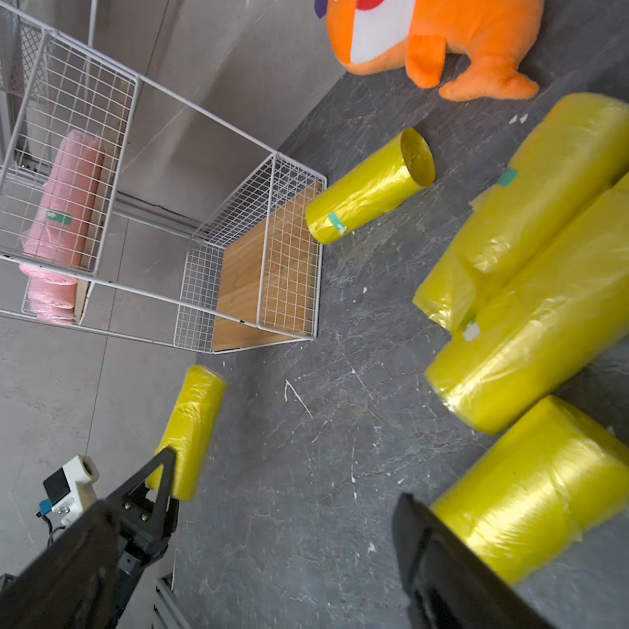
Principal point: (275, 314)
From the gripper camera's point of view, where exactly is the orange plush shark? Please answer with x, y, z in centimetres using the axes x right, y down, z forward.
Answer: 10.6, -22.9, 30.7
